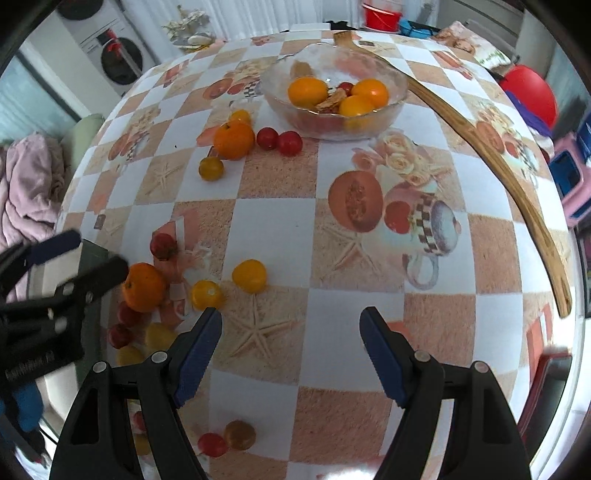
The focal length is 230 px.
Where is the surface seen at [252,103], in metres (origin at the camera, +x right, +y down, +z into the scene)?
(-0.041, -0.166, 0.213)

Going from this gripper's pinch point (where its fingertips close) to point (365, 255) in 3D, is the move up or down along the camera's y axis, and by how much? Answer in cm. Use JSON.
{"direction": "up", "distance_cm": 3.4}

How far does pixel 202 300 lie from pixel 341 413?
120 mm

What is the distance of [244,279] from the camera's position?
0.466 feet

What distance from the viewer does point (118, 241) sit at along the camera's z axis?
0.620 ft

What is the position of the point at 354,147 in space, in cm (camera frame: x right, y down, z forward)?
(5.5, -8.9, 17.4)

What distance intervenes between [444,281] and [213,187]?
19.8 cm

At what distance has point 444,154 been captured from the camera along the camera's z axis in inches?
6.29

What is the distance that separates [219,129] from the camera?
6.67 inches

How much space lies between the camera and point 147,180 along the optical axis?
0.674ft

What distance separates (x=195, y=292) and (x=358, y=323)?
0.11m

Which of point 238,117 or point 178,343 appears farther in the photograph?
point 238,117

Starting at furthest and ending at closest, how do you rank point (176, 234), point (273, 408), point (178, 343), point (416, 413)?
point (176, 234)
point (273, 408)
point (178, 343)
point (416, 413)

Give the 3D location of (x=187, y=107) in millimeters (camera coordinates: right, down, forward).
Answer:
(-137, -194, 237)

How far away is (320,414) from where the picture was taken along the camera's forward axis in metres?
0.12

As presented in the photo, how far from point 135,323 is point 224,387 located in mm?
93

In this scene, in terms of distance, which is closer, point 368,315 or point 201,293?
point 368,315

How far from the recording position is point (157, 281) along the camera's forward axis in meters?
0.15

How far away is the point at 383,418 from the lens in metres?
0.11

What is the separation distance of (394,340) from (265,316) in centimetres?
8.8

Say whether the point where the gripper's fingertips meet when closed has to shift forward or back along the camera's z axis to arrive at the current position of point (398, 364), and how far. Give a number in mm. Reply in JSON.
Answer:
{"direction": "back", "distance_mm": 62}

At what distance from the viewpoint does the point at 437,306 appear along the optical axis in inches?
5.07

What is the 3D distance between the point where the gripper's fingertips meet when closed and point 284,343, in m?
0.03

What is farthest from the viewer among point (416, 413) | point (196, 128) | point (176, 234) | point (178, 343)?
point (196, 128)

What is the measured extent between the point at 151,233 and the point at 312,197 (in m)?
0.15

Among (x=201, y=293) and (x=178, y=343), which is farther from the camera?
(x=201, y=293)

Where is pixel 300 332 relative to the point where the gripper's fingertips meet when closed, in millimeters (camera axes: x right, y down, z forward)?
(6, 15, 11)
